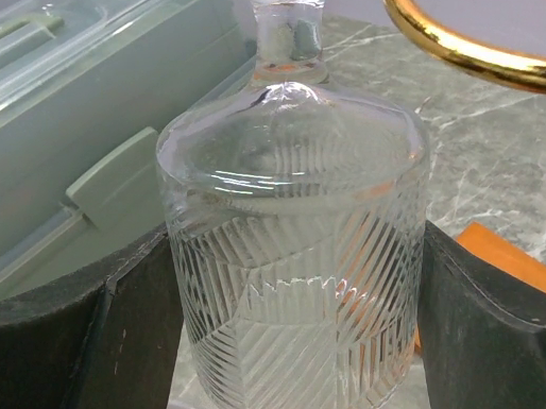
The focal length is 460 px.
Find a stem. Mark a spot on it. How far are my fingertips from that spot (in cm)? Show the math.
Where the fingertips would meet: pixel (303, 227), depth ~ 14.9 cm
Stem: pixel (286, 11), depth ~ 9.7 cm
Forward = object depth - fingertip depth = 9.7 - 14.9 = -5.2 cm
Right of the fingertips ~ -0.2 cm
Down from the fingertips ~ -5.2 cm
Total distance = sqrt(forward**2 + right**2 + down**2) = sqrt((-5.2)**2 + (-0.2)**2 + (-5.2)**2) = 7.4 cm
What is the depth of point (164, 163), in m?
0.102
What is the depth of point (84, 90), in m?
0.372
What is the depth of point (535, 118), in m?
0.509
